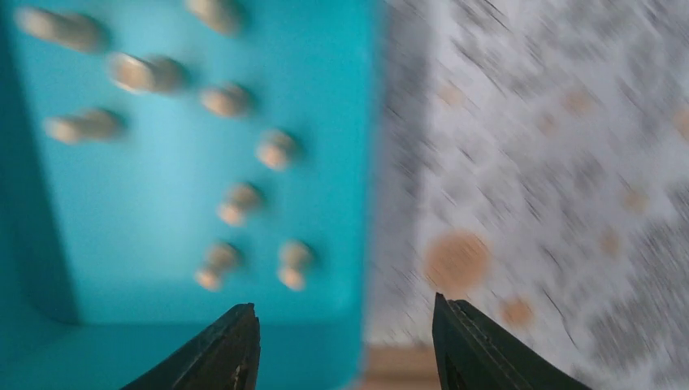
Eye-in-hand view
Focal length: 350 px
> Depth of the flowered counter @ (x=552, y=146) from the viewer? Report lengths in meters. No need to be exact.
0.18 meters.
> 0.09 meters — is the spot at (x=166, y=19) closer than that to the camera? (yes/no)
No.
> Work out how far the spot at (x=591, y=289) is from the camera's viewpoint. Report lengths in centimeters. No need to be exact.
21 centimeters.
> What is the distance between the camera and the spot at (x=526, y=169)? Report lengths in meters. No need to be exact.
0.19 meters.
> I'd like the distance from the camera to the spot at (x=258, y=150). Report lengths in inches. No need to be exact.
7 inches.
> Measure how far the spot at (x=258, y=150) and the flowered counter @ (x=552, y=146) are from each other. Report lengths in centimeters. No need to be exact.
15 centimeters.
